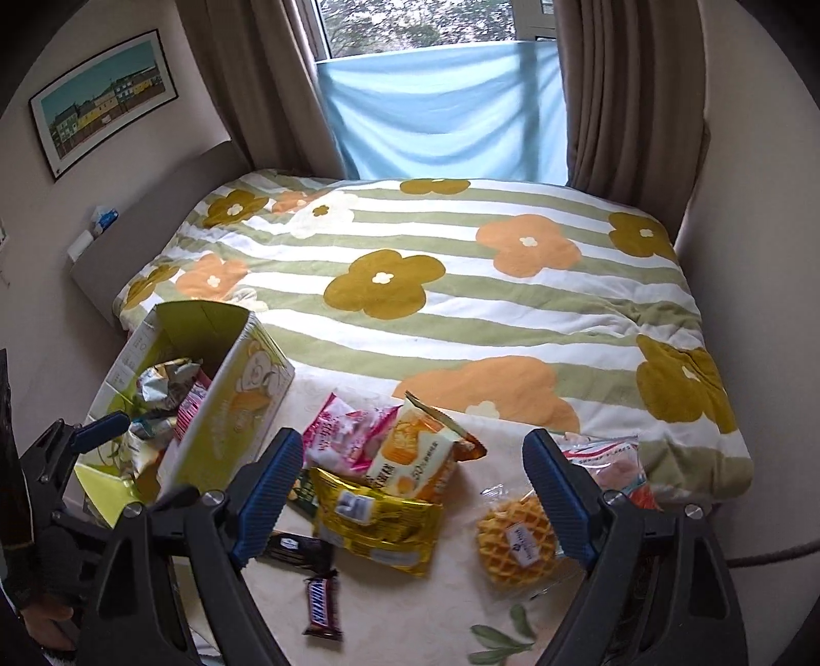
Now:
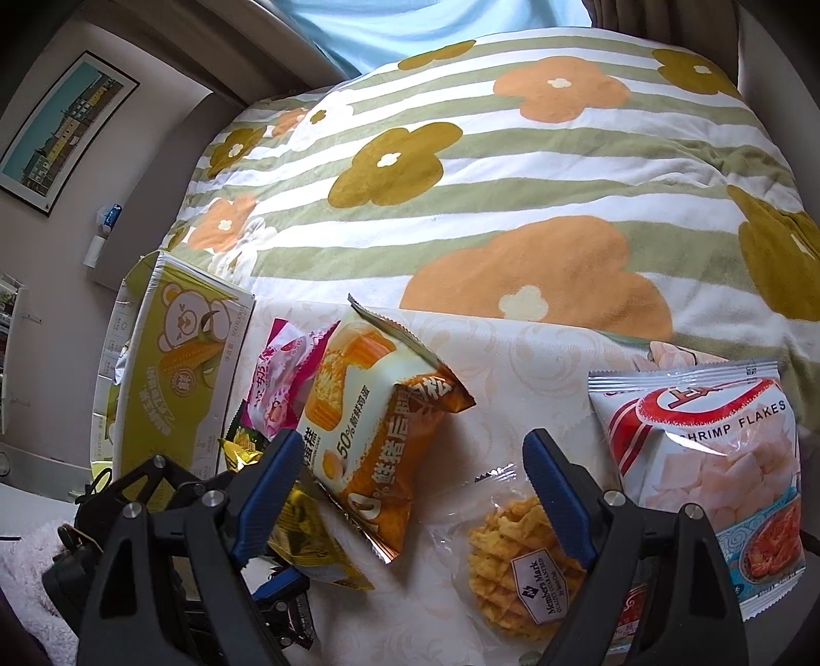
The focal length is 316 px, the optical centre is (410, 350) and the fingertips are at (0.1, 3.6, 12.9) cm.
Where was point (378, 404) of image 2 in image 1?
[444, 451]
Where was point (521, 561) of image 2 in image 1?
[510, 529]
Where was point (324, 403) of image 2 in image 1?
[401, 450]
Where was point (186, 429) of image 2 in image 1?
[230, 458]
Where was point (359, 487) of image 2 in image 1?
[424, 495]
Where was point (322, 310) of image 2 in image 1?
[365, 394]
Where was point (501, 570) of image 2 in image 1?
[500, 537]
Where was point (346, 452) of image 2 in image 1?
[418, 475]
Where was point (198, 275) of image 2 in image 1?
[269, 340]
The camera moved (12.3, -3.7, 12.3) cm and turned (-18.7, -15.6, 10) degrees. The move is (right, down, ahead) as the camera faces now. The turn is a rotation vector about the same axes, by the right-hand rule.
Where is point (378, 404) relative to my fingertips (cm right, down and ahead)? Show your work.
Match in image 1: (444, 451)
Lens distortion: small
Without the rotation = (444, 451) rotated by (18.7, 15.6, -10) degrees = (541, 333)
Parallax in x = 541 - 378 = 163 px
Pixels from centre = 541 - 410 = 131 px
Depth = (focal length × move right - pixels from centre × move ahead) / parallax = (316 × 12.3 - 131 × 12.3) / 163 = (3886.8 - 1611.3) / 163 = 2275.5 / 163 = 14.0 cm
Right of the camera = (x - centre x) × depth / focal length = (378 - 410) × 14.0 / 316 = -1.4 cm
Down from the camera = (y - centre y) × depth / focal length = (404 - 350) × 14.0 / 316 = 2.4 cm
From the fingertips = (right, down, depth) - fingertips = (-1.4, 2.4, 14.0) - (0.1, 3.6, 12.9) = (-1.5, -1.2, 1.1) cm
Would closing now pinch that exact spot? maybe
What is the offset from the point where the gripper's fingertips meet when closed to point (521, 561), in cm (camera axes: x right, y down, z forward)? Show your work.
Match in image 1: (510, 529)
Lens distortion: noticeable, but triangulation still works here
Without the rotation = (510, 529) rotated by (18.7, 15.6, -10) degrees = (620, 398)
Parallax in y = 398 - 561 = -163 px
Pixels from centre = 398 - 350 = 48 px
Depth = (focal length × move down - pixels from centre × move ahead) / parallax = (316 × (-3.7) - 48 × 12.3) / (-163) = (-1169.2 - 590.4) / (-163) = -1759.6 / (-163) = 10.8 cm
Right of the camera ≈ 4.8 cm
Down from the camera ≈ 9.2 cm
From the fingertips = (right, down, depth) - fingertips = (4.8, 9.2, 10.8) - (0.1, 3.6, 12.9) = (4.7, 5.6, -2.1) cm
Would closing now pinch that exact spot? no
